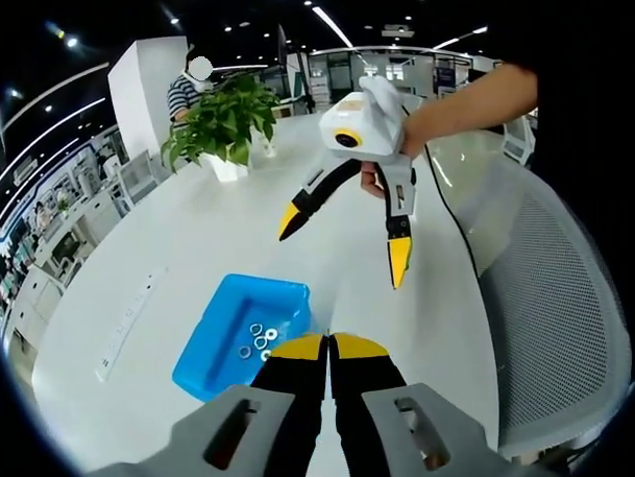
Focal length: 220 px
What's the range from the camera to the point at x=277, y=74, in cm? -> 441.1 centimetres or so.
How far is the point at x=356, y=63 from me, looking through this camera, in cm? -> Roughly 444.3 centimetres from the viewpoint.
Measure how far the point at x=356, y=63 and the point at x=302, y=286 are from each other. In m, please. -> Approximately 6.394 metres.
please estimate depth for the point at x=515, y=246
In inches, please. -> About 9.0 inches.
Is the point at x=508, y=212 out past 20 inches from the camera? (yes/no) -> no
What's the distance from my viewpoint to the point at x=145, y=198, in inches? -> Looks like 31.4 inches.
